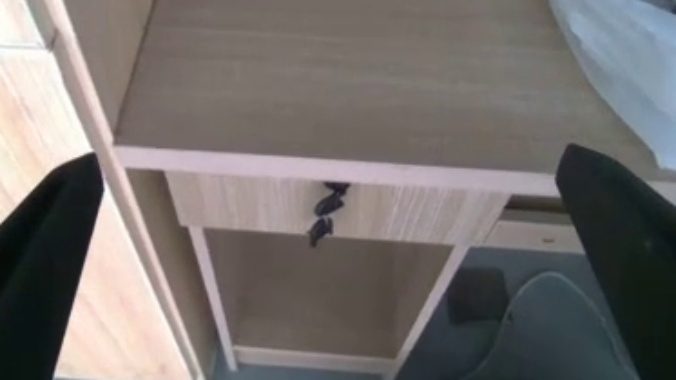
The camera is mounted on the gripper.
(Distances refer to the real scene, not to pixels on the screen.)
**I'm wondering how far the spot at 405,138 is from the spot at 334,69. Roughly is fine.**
9 centimetres

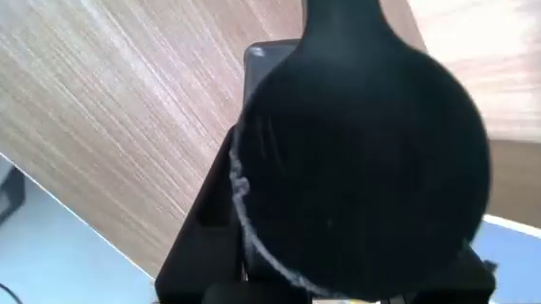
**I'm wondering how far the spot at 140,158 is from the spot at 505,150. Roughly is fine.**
50 centimetres

